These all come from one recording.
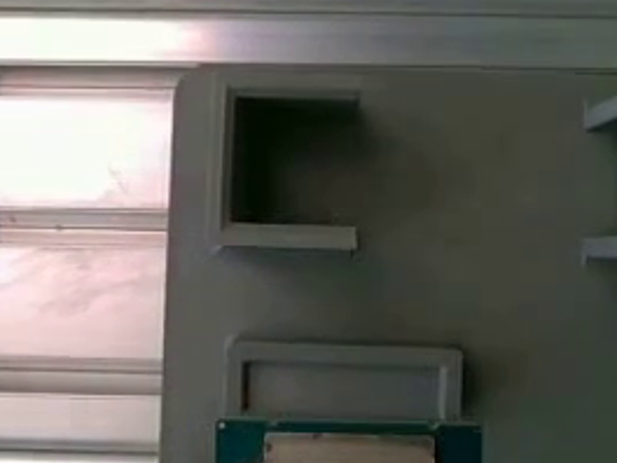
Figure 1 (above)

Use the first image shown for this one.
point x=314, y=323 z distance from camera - 24.2 cm
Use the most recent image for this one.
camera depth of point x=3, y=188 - 24.9 cm
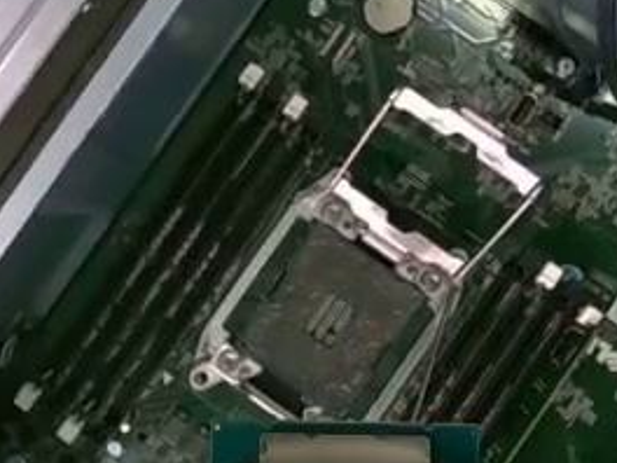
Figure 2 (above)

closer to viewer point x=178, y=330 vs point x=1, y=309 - Point x=1, y=309
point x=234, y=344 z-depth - 36.2 cm
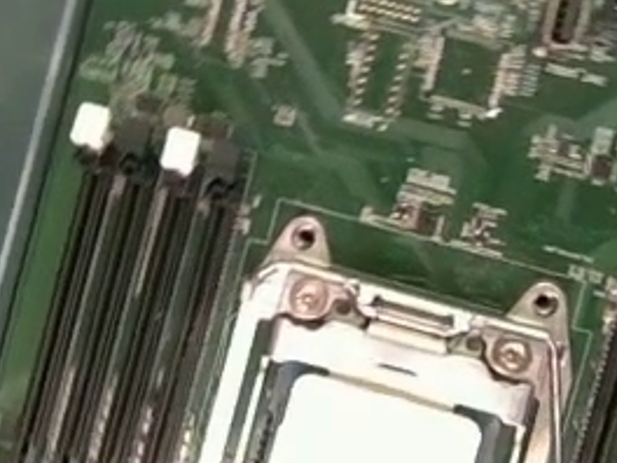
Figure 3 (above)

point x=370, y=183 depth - 21.1 cm
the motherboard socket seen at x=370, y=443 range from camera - 20.6 cm
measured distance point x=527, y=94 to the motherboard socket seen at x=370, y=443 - 8.5 cm
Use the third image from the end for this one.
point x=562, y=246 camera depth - 24.2 cm
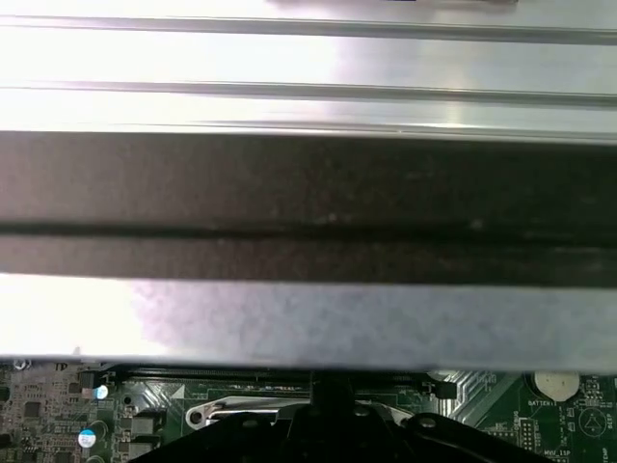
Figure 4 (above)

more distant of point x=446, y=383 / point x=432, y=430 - Point x=446, y=383
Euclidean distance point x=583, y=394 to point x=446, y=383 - 7.1 cm
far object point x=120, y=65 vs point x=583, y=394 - Point x=120, y=65
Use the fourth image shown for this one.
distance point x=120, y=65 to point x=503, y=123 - 21.9 cm
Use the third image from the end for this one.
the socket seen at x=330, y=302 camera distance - 36.4 cm
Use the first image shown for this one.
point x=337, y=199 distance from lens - 24.2 cm
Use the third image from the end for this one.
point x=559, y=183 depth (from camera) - 36.7 cm
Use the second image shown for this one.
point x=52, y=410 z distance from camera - 35.5 cm
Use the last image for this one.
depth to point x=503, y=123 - 21.2 cm
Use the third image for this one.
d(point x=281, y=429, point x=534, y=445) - 5.6 cm
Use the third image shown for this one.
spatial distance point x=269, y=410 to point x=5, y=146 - 8.2 cm
